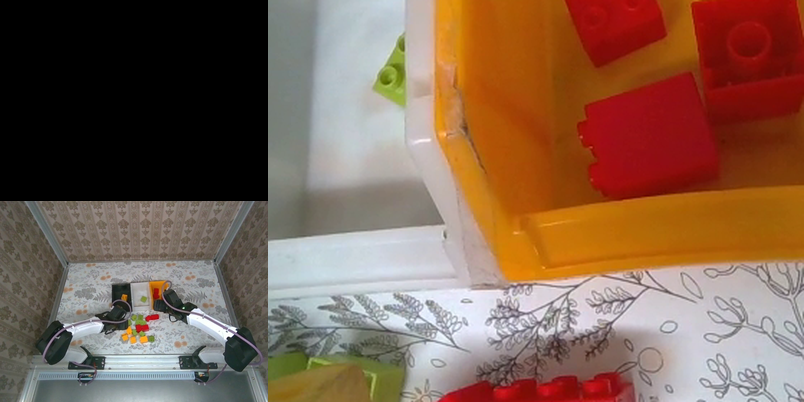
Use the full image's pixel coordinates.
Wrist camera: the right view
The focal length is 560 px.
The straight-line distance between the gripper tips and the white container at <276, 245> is 160 millimetres.
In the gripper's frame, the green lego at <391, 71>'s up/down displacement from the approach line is 11 millimetres up.
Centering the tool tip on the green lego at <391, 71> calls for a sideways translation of 80 millimetres to the left.
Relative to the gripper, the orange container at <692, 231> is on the right.
